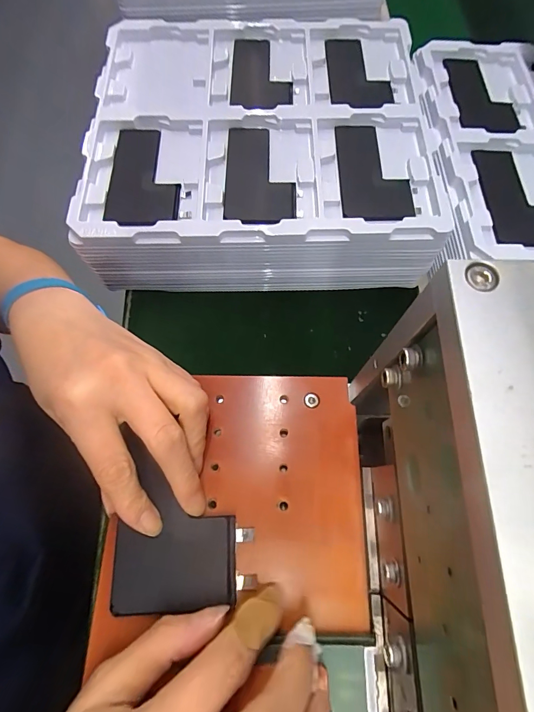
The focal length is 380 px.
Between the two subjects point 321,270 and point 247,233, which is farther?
point 321,270

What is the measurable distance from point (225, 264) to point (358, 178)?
17.5cm

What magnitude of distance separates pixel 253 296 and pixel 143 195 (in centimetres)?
13.6

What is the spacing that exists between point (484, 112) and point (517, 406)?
1.408 ft

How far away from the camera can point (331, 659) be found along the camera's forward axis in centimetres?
18.4

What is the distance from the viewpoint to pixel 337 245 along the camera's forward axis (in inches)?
12.22

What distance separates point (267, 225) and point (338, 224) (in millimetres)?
58

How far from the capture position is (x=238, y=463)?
223 millimetres

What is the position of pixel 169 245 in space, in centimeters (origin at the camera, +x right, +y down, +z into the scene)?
(-8.1, -9.3, 31.2)

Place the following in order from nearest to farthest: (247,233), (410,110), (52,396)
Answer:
(52,396)
(247,233)
(410,110)

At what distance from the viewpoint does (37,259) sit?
13.09 inches

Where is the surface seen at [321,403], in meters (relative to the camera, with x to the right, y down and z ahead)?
(0.034, 0.029, 0.231)

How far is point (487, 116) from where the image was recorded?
0.38 m

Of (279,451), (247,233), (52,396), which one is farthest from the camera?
(247,233)

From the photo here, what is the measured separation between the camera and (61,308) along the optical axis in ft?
0.78

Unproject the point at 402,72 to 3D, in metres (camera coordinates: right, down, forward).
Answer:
(0.137, -0.287, 0.366)

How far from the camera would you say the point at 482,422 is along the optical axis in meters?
0.10

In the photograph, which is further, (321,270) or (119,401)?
(321,270)

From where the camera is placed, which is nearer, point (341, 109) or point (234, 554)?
point (234, 554)

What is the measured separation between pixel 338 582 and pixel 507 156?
401mm

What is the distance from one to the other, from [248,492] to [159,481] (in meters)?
0.05

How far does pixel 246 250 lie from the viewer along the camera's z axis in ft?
1.04

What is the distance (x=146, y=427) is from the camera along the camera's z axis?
0.19m
